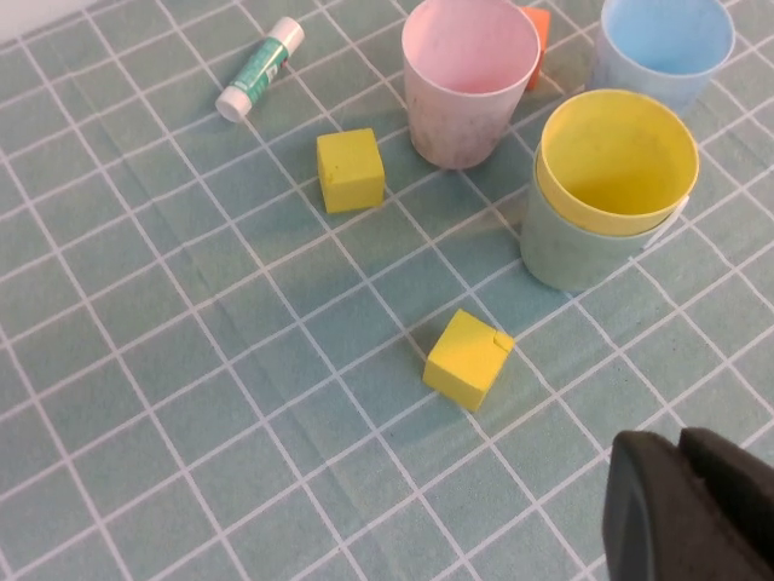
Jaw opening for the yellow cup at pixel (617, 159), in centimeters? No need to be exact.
8 cm
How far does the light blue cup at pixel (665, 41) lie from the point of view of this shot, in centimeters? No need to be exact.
46 cm
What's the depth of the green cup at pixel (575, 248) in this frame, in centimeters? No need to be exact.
38 cm
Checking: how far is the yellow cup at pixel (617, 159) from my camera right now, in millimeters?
416 mm
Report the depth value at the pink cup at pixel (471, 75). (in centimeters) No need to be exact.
47 cm
